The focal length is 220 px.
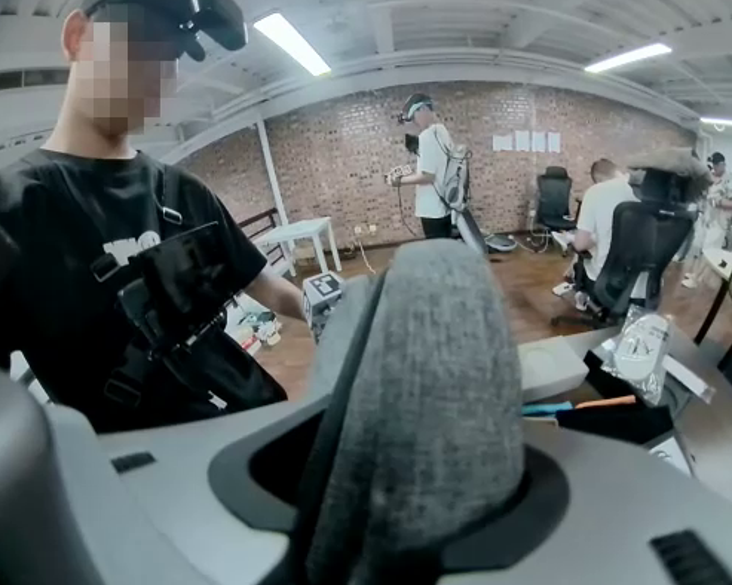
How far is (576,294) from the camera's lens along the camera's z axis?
156.8 centimetres

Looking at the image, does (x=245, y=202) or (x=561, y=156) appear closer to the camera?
(x=561, y=156)

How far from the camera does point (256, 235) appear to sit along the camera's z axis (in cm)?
325.6

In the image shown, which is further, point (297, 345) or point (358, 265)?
point (358, 265)

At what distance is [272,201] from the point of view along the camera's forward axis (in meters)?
3.36

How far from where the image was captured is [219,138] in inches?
114.67

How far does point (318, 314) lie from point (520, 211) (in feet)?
12.46

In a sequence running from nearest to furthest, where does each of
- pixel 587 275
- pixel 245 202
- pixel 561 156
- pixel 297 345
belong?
pixel 587 275 < pixel 297 345 < pixel 561 156 < pixel 245 202

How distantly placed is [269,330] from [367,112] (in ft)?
9.92

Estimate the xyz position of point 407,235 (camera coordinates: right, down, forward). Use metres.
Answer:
(0.647, -0.904, 3.413)

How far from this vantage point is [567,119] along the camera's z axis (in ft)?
6.51

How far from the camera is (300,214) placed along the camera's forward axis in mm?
3436

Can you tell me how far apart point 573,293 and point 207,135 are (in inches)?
217.57

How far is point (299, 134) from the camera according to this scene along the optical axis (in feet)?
9.30

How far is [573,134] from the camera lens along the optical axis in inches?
81.19

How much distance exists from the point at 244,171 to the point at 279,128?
90.7 centimetres

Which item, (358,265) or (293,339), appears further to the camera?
(358,265)

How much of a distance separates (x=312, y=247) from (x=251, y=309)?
1347 mm

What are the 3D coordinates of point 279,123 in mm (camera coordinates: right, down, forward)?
(-1333, -2483, 2778)

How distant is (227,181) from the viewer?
327.7 centimetres

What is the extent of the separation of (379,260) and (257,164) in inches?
97.13

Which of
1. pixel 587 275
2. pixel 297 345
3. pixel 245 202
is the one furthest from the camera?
pixel 245 202

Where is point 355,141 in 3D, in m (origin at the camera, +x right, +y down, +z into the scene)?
(-0.183, -2.135, 2.821)
